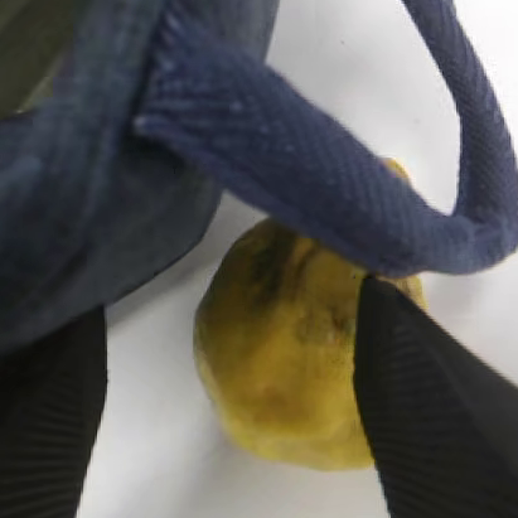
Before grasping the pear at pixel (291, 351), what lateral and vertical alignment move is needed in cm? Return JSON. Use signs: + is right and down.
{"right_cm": 1.5, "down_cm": 2.5}

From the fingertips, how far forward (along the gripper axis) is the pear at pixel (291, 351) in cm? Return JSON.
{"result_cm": 2.3}

